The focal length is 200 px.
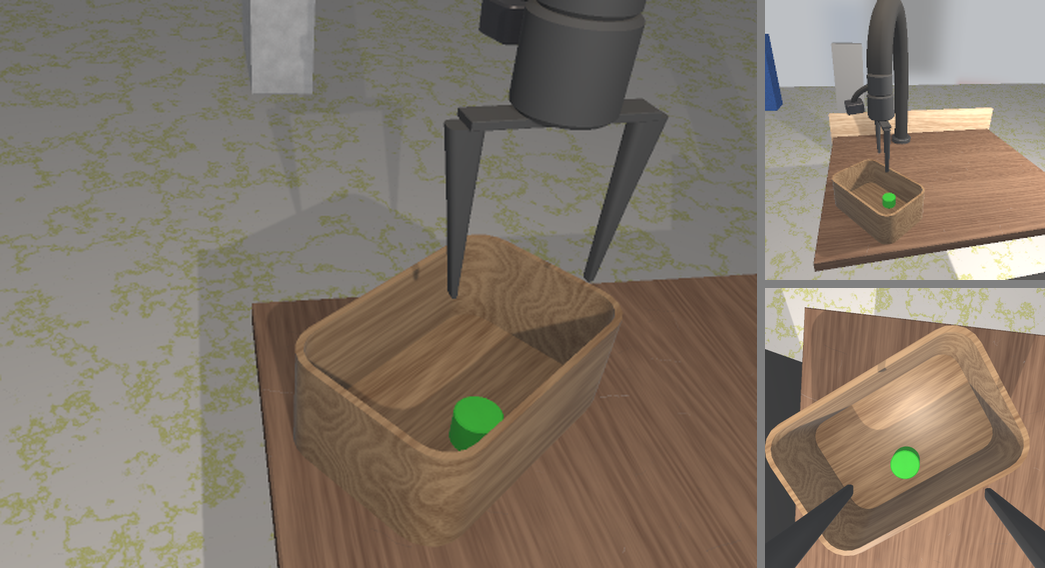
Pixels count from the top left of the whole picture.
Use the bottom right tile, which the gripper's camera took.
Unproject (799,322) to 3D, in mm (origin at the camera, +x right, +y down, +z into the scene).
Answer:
(-461, -464, 933)

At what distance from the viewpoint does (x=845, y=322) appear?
28.1 cm

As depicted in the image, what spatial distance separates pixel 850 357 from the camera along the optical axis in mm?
286

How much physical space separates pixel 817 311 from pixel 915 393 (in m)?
0.172

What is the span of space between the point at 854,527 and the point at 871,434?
0.121 meters

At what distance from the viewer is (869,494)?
304mm

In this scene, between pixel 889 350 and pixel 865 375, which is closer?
pixel 865 375

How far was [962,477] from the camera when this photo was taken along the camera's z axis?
23.5 cm

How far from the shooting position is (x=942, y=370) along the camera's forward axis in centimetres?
27.5

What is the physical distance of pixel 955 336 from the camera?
0.198 meters

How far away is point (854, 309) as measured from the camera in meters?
0.908

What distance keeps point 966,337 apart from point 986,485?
145mm

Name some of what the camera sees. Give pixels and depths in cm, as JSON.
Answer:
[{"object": "bin", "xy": [891, 413], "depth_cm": 28.7}, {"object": "cylinder", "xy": [905, 462], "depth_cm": 26.5}]

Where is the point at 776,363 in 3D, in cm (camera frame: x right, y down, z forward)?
(-45.8, -23.0, 76.3)

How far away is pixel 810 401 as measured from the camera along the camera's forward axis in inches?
11.70

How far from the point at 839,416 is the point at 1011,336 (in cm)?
26.0
